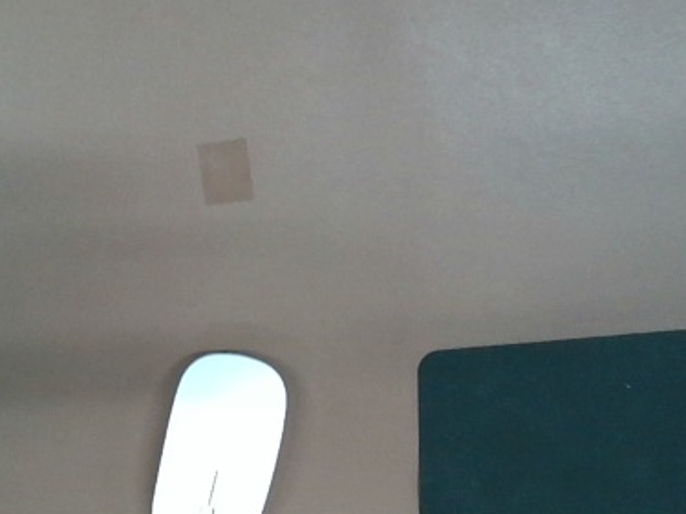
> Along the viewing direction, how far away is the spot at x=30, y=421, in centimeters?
35.5
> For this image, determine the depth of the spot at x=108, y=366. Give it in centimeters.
35.7
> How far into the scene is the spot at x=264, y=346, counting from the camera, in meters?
0.369
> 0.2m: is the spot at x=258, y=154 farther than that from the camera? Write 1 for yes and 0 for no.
1
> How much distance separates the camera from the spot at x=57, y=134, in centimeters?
33.0
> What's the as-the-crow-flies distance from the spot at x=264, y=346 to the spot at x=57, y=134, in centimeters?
14.8
